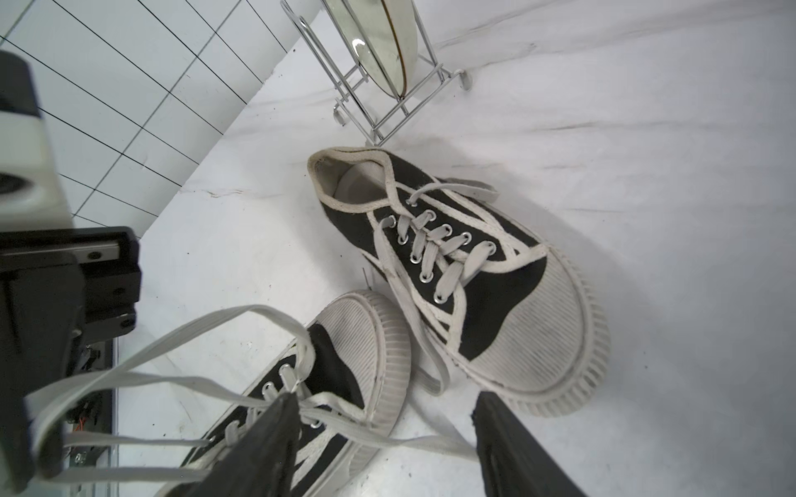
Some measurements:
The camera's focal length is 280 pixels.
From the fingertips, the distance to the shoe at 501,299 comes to 98 millimeters.
